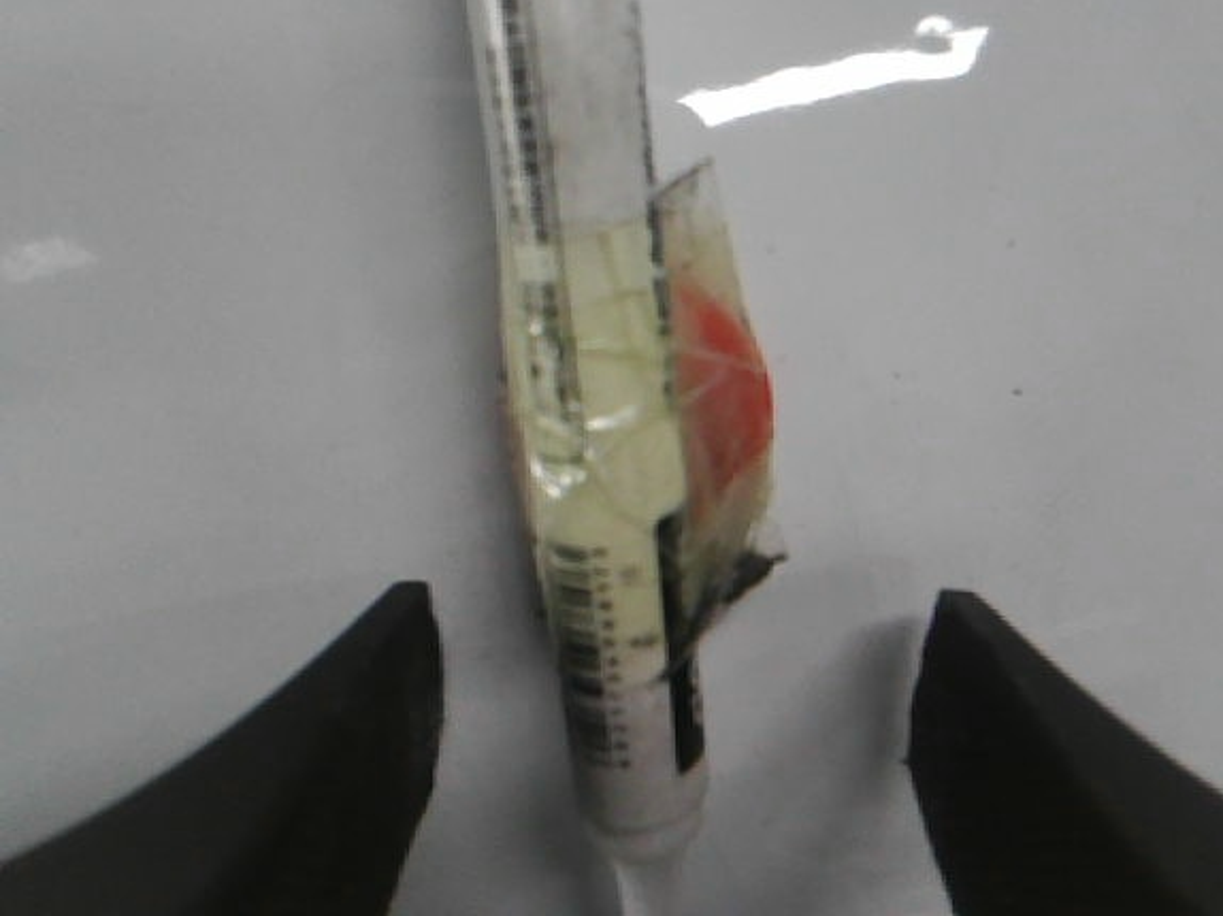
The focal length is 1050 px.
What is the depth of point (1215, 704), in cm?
13.8
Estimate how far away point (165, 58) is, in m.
0.109
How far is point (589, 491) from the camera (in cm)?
9.8
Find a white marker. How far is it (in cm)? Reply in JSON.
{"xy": [586, 384], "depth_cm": 9.7}
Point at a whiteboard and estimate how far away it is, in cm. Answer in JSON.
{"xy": [1109, 320], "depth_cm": 12.6}
